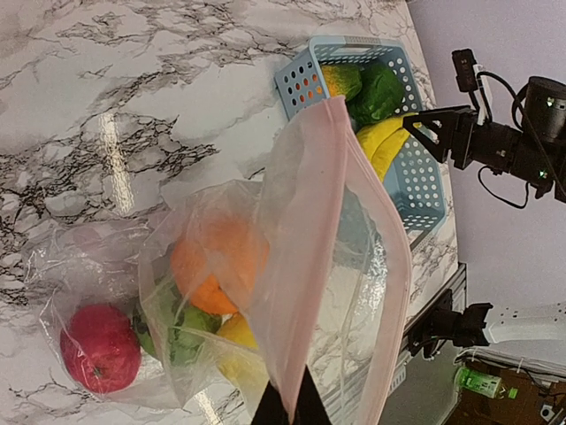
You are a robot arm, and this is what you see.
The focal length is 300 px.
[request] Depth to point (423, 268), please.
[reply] 56.6 centimeters.
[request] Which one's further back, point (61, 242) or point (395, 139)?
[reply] Point (395, 139).
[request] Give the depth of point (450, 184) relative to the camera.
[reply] 68.1 centimeters.
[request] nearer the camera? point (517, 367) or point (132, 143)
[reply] Point (132, 143).
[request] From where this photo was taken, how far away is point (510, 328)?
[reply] 40.8 centimeters.
